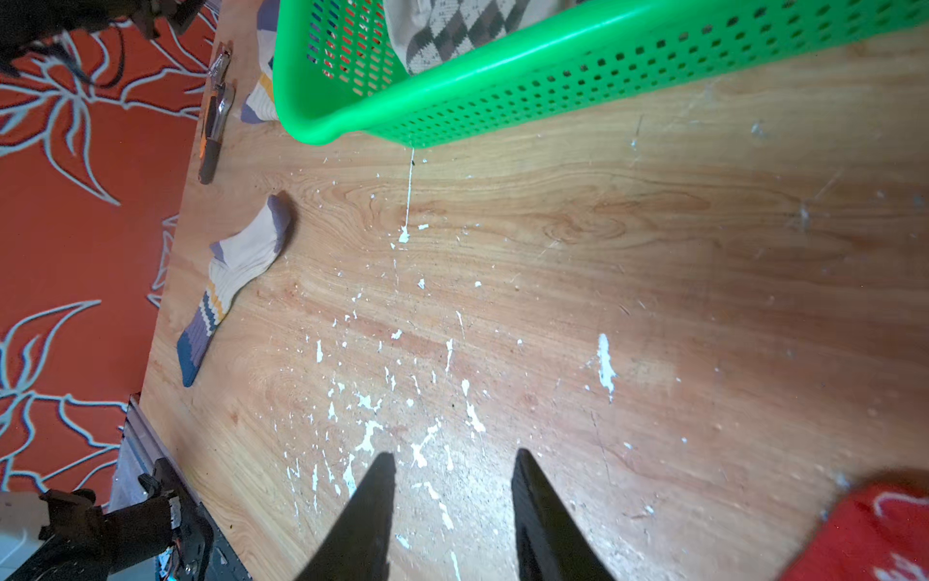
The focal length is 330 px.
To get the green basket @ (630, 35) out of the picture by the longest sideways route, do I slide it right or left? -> Left
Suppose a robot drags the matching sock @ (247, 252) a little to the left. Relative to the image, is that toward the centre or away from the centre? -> Away from the centre
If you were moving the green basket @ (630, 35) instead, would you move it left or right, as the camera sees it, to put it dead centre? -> Left
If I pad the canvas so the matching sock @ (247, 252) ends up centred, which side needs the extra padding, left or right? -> Left
